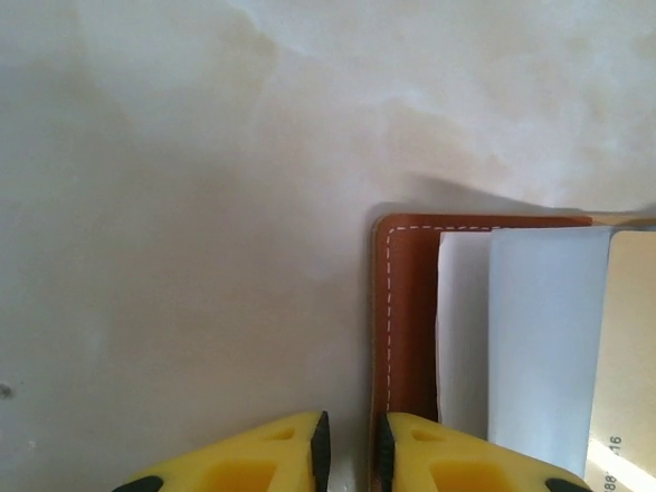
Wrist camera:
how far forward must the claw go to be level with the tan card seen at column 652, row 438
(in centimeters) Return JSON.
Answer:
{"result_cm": 2.0}
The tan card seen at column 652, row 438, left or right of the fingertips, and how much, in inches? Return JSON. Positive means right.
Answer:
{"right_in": 3.3}
